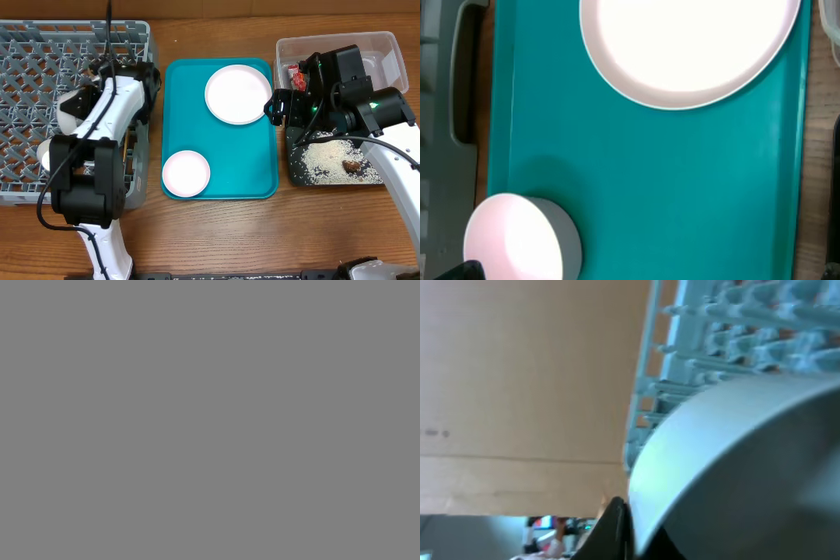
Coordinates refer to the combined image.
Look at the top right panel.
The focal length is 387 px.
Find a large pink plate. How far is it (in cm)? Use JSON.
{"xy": [691, 12], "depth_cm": 31.6}
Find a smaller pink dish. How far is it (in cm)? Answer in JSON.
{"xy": [517, 260], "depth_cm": 38.8}
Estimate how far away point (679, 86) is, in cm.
31.9
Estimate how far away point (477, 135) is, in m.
0.43
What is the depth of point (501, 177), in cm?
40.7
